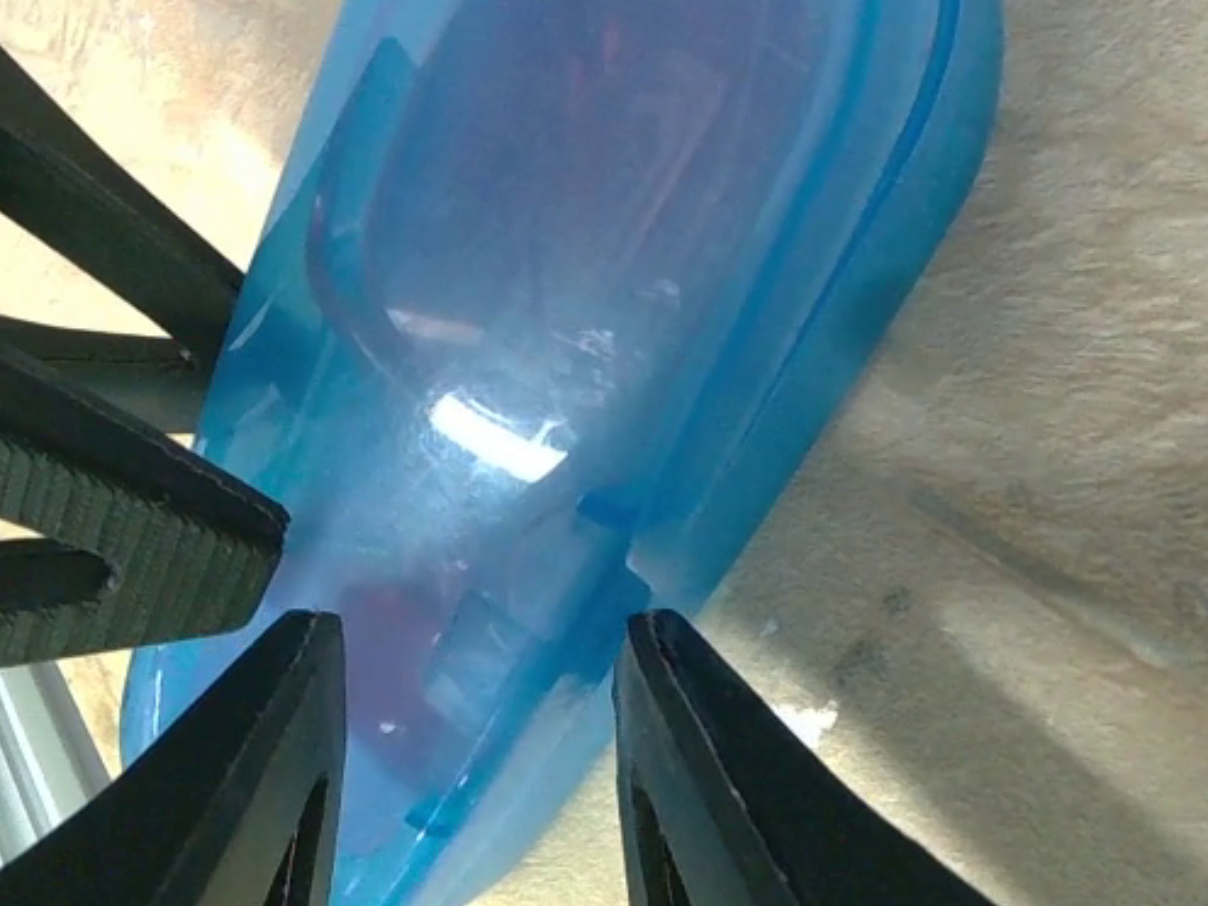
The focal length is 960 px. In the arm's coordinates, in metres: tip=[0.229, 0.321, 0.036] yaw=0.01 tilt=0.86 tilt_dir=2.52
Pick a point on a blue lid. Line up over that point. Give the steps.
Blue lid: pixel (641, 135)
Where the gripper would land: (484, 662)
Gap right in the image ~ 0.020 m
Gap up in the image ~ 0.050 m
Image right, in the arm's axes = (cos(yaw), sin(yaw)) = (cos(0.01), sin(0.01)) = (1.000, 0.010)
Image up, in the arm's axes = (-sin(yaw), cos(yaw)) = (-0.010, 1.000)
Move = gap right * image right + gap up * image up = 0.020 * (1.000, 0.010) + 0.050 * (-0.010, 1.000) = (0.019, 0.050) m
Target = tip + move = (0.229, 0.321) + (0.019, 0.050) = (0.248, 0.371) m
Length of the move = sqrt(0.019**2 + 0.050**2) = 0.053 m
Lined up to begin with (within 0.02 m)? 0.053 >= 0.02, so no
